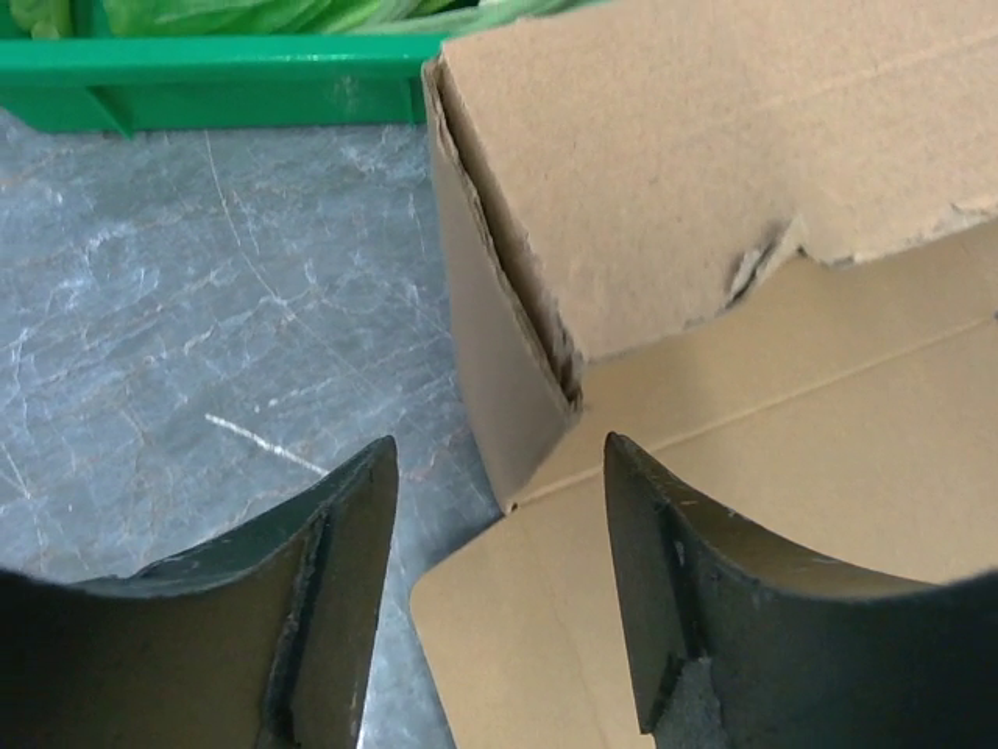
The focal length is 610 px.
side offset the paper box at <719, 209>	Right by 1.3 in.
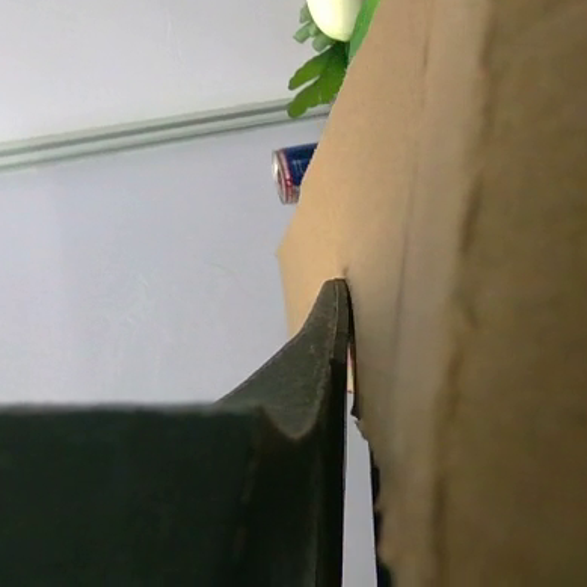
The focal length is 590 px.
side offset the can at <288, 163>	Left by 2.4 in.
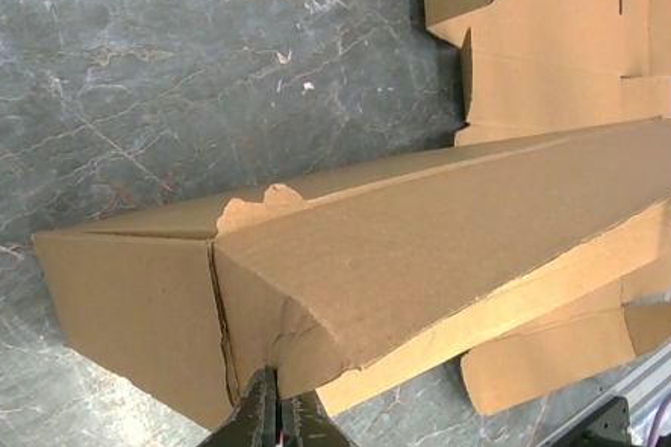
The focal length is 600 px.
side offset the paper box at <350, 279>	Right by 0.7 in.
